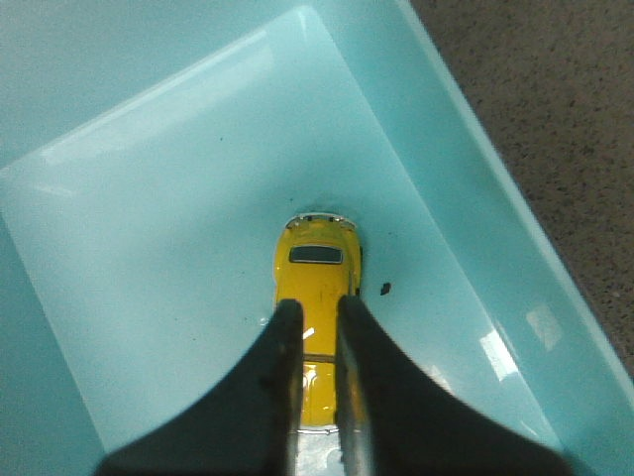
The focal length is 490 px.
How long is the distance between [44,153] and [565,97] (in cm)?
29.8

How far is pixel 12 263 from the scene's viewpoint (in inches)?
10.29

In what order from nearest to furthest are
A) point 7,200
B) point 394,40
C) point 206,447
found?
point 206,447 → point 394,40 → point 7,200

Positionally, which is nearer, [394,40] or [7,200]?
[394,40]

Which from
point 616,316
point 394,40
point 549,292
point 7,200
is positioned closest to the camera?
point 549,292

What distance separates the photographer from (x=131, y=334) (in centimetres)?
27.2

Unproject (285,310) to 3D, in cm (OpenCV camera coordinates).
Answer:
(-0.8, 2.2, 11.8)

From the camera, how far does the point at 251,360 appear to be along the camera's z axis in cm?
9.6

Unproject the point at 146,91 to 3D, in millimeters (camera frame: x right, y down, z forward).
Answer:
(-100, -74, 286)

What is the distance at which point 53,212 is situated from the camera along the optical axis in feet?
0.926

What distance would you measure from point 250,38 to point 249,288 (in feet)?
0.470

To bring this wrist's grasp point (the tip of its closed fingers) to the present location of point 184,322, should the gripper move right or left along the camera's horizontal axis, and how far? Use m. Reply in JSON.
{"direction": "left", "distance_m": 0.073}

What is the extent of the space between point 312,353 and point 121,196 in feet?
0.471

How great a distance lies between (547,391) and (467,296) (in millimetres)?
58

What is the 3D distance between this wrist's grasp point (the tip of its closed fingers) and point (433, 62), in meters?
0.130

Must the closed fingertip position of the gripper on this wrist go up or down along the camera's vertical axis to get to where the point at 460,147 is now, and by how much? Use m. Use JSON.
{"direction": "up", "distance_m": 0.063}

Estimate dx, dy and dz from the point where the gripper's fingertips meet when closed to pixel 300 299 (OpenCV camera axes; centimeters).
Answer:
(-0.8, 0.6, 11.5)

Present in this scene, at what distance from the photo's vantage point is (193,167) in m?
0.280

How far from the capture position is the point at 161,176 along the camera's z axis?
0.280m

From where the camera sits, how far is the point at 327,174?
0.274 meters

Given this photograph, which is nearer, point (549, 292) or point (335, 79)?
point (549, 292)

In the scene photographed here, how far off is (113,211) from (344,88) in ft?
0.489

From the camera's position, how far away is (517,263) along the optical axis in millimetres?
205

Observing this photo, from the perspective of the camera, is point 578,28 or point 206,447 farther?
point 578,28

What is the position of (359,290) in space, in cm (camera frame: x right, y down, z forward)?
(2.2, 3.8, 25.7)

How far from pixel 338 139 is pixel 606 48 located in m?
0.158

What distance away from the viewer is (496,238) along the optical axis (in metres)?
0.213
